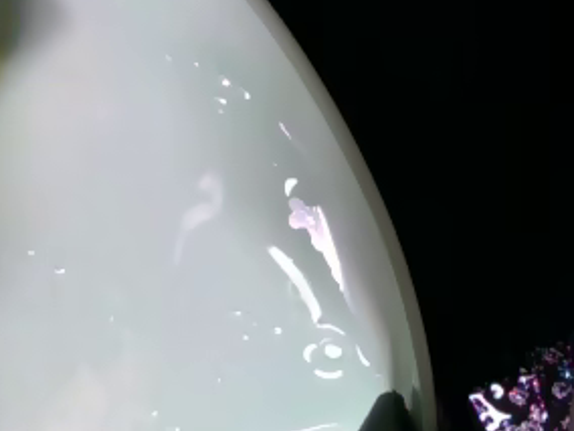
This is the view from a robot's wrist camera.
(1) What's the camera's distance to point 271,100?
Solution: Approximately 8.6 cm
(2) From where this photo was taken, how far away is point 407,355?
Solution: Approximately 8.8 cm
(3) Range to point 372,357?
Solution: Approximately 9.6 cm
